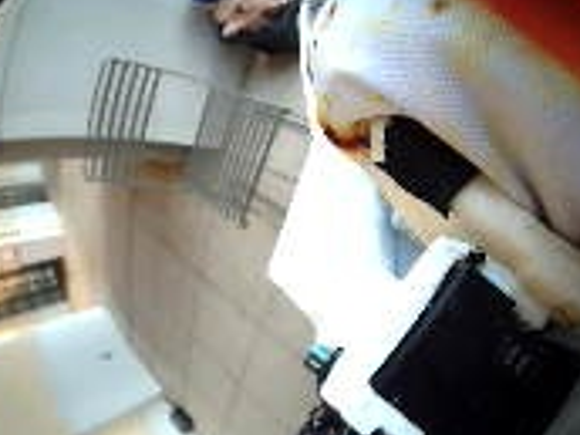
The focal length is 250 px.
Point (227, 433) lies at roughly 1.78 meters from the camera.
Seen from the camera, point (254, 359) lies at a depth of 1.51 meters.
As far as I can tell, point (129, 200) is 2.43 meters from the camera.
A string stretched from point (254, 359) to point (227, 433) would measure 1.13 meters.
Point (65, 365) is at a depth of 2.22 meters.
Point (237, 295) appears at a camera distance of 1.57 meters.
Point (150, 234) has a depth from the camera of 2.21 meters.
